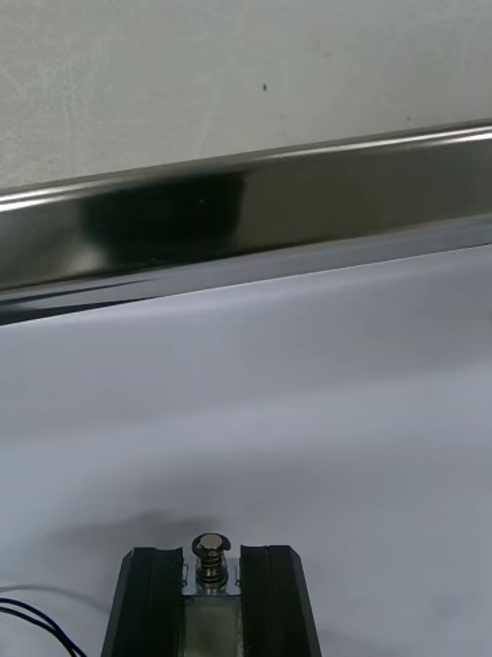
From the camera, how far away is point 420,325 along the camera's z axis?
0.105 m

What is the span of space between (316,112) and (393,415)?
62 millimetres

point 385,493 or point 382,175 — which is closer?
point 382,175

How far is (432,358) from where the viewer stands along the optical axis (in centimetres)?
10.8

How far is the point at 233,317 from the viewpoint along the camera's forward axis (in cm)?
9.8

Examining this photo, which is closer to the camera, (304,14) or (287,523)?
(304,14)

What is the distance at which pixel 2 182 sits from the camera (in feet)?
0.287

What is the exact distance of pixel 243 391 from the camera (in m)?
0.104

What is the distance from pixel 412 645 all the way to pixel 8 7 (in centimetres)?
16.1

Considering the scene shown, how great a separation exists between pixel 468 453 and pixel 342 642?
0.057 metres

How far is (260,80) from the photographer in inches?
3.49

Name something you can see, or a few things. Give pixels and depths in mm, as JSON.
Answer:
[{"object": "tray", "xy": [233, 213], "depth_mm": 64}]

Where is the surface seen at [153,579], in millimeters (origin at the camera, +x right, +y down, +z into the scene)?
(-16, 45, 94)

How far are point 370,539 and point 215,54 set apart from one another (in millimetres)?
105

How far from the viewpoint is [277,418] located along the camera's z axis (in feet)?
0.351

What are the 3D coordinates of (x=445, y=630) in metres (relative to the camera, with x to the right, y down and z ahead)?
(0.050, 0.075, 0.135)

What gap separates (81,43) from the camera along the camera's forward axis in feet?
0.271
